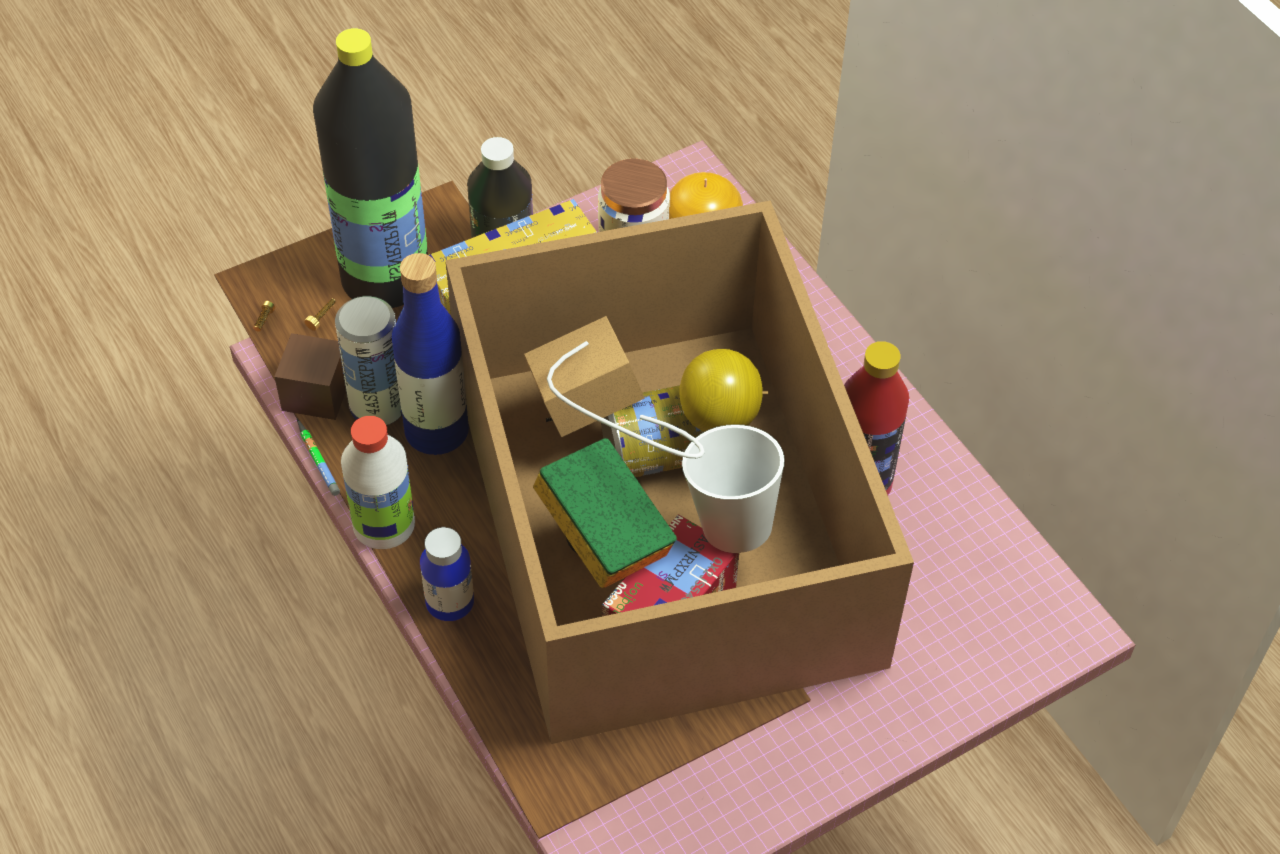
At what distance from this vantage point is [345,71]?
1.77m

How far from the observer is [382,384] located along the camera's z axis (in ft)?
6.07

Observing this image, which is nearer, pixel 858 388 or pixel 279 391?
pixel 858 388

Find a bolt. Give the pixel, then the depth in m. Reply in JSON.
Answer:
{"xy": [264, 315], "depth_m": 1.968}

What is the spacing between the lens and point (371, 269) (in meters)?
1.94

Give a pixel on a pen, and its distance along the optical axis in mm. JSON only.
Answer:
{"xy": [318, 459], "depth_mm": 1870}

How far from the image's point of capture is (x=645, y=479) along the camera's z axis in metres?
1.87

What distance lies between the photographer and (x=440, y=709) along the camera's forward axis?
7.901 feet

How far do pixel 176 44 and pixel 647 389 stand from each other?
1.45 metres

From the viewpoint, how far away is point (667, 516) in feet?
6.05

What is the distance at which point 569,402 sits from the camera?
172.5cm

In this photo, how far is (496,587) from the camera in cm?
180.0

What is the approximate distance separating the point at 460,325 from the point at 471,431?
5.77 inches

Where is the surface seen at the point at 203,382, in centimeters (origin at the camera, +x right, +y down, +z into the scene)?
(-57.7, -5.9, 269.1)

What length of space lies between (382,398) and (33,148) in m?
1.30

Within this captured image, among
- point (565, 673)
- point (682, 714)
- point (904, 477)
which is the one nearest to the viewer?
point (565, 673)

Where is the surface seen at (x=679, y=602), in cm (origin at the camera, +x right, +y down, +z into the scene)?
(3.1, 13.7, 159.5)

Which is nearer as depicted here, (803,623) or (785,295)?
(803,623)

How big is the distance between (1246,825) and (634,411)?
98.6cm
